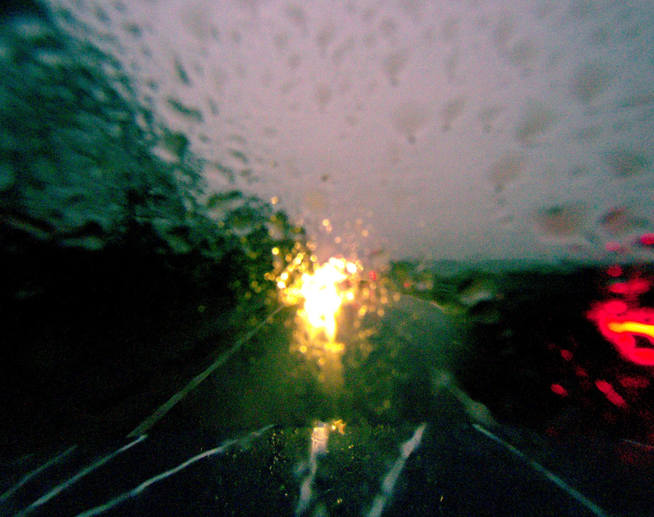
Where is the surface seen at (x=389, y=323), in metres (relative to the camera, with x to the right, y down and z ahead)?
(1.85, 1.96, 8.94)

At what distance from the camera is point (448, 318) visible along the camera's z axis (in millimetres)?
10136

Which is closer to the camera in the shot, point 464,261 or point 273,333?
point 464,261

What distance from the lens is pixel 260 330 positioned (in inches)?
335

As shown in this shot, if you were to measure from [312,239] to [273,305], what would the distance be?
64.1 metres

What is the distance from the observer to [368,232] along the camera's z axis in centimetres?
263

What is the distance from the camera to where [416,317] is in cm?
1034

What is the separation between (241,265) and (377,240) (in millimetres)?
26501

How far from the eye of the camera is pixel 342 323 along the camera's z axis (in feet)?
29.9

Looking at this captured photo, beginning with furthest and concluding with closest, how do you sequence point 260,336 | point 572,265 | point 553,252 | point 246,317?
point 246,317, point 260,336, point 553,252, point 572,265

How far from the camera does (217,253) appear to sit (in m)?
23.8

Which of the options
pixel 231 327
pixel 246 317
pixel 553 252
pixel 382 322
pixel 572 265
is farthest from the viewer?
pixel 246 317

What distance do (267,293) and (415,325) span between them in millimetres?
18430

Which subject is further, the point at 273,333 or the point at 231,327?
the point at 231,327

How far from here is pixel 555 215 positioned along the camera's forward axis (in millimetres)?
2002

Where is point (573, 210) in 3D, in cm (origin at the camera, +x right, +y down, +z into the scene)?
(158, -31, 197)

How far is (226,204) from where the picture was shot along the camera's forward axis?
27.9 meters

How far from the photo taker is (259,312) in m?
13.2

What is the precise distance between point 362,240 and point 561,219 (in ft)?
4.33

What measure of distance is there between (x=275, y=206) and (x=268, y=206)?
2094 mm

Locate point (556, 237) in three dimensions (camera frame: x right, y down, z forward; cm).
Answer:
(175, -16, 233)

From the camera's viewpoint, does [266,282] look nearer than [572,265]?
No

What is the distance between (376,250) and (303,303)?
503 inches
